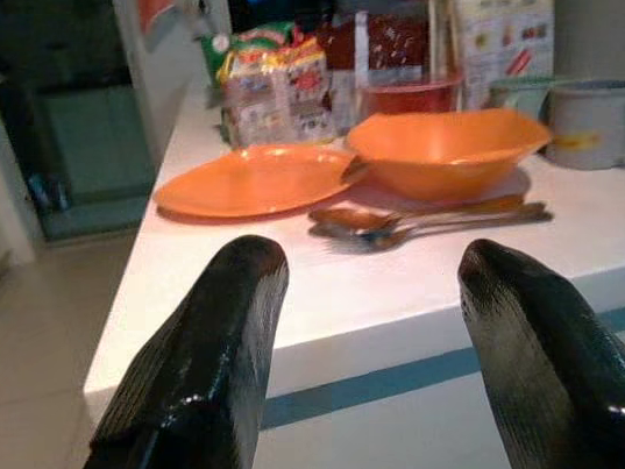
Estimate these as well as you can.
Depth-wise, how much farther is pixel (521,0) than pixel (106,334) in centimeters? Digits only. 26.8
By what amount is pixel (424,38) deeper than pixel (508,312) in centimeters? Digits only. 58.2
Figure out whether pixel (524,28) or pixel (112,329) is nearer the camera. pixel (112,329)
